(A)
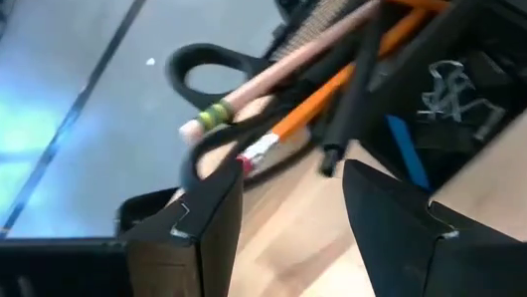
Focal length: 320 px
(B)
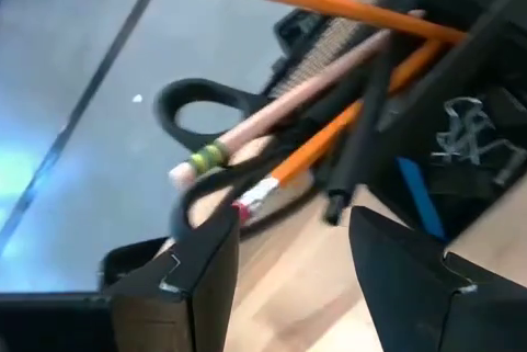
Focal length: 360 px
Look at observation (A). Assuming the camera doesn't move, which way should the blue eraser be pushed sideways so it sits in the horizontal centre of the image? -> left
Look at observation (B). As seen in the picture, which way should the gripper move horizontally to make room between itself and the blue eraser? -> left
